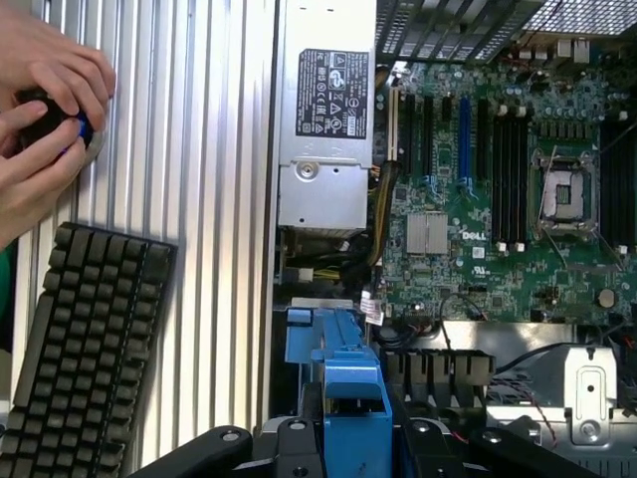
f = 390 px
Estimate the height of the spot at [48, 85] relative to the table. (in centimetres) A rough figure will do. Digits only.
7
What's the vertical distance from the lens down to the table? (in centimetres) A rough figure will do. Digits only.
45
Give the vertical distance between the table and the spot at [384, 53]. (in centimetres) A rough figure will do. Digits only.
4
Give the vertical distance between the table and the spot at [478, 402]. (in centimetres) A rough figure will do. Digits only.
11
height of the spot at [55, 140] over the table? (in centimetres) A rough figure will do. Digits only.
7
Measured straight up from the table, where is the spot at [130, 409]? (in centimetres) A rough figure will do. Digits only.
3
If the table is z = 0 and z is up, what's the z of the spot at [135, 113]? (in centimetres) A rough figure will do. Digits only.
0
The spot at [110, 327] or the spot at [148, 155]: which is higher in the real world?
spot at [110, 327]
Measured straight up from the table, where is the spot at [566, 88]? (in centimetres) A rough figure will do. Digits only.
4
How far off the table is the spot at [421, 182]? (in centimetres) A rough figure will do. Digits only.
3
